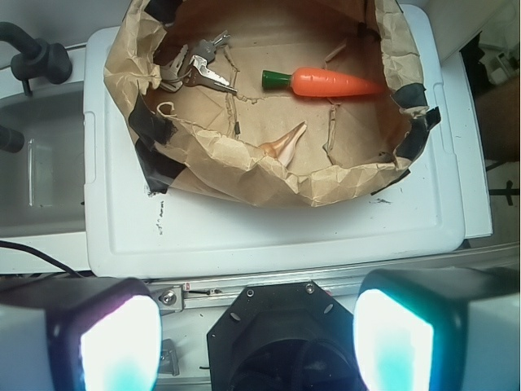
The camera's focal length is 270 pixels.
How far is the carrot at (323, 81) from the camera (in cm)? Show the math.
True span ≈ 2.7 cm
Edges: (323, 69), (323, 96)
Span in pixels = 96 − 69 = 27 px
Depth = focal length × true span / span in pixels = 270 × 2.7 / 27 = 27.0 cm
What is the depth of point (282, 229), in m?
0.284
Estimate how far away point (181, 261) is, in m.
0.281
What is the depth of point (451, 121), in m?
0.293
